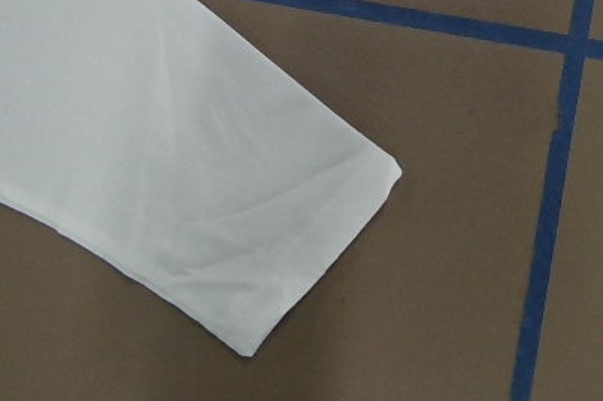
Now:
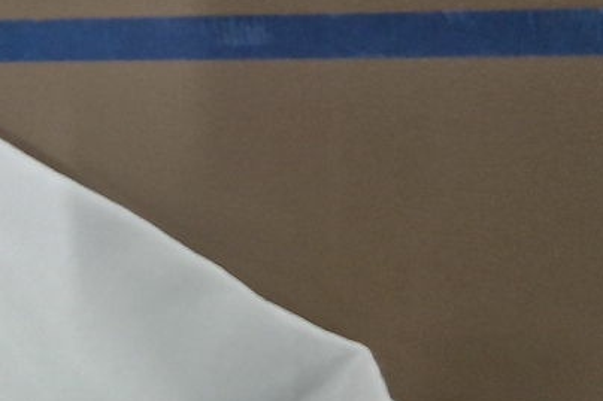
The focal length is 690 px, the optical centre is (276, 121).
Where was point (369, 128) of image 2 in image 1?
[391, 53]
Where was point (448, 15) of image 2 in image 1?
[432, 13]
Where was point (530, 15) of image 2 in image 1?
[465, 19]
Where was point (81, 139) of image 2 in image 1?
[265, 36]
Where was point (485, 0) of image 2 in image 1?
[448, 9]
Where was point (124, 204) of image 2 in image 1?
[278, 68]
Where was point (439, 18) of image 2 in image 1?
[428, 13]
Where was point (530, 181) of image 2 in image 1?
[454, 85]
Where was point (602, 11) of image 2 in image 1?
[493, 22]
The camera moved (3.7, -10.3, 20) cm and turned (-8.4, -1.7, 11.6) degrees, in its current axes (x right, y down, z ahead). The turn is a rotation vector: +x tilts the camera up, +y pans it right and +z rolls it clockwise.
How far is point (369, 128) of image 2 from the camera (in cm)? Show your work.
Same point in image 1: (391, 53)
Lens distortion: small
With the camera's turn undone = (391, 53) rotated by (8.4, 1.7, -11.6) degrees = (389, -76)
Shift in y = -76 - 128 = -204 px
Pixels from centre = -76 - 121 = -197 px
Depth = (focal length × move down - pixels from centre × move ahead) / shift = (690 × (-10.3) - (-197) × 20) / (-204) = (-7107 - (-3940)) / (-204) = -3167 / (-204) = 15.5 cm
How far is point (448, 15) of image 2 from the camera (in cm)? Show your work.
Same point in image 1: (432, 13)
Lens distortion: small
With the camera's turn undone = (432, 13) rotated by (8.4, 1.7, -11.6) degrees = (423, -127)
Shift in y = -127 - 15 = -142 px
Pixels from centre = -127 - 121 = -248 px
Depth = (focal length × move down - pixels from centre × move ahead) / shift = (690 × (-10.3) - (-248) × 20) / (-142) = (-7107 - (-4960)) / (-142) = -2147 / (-142) = 15.1 cm
